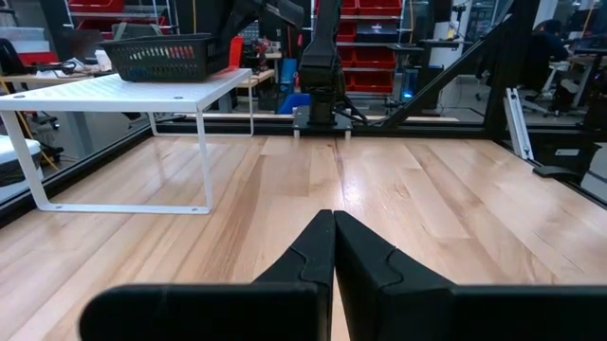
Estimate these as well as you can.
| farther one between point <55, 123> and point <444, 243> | Point <55, 123> |
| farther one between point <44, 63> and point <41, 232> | Point <44, 63> |
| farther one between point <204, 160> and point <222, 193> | Point <222, 193> |
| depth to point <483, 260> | 29.8 cm |
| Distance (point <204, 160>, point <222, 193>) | 8.1 cm |
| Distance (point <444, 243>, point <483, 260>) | 3.9 cm |
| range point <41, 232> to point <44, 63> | 235.9 cm |
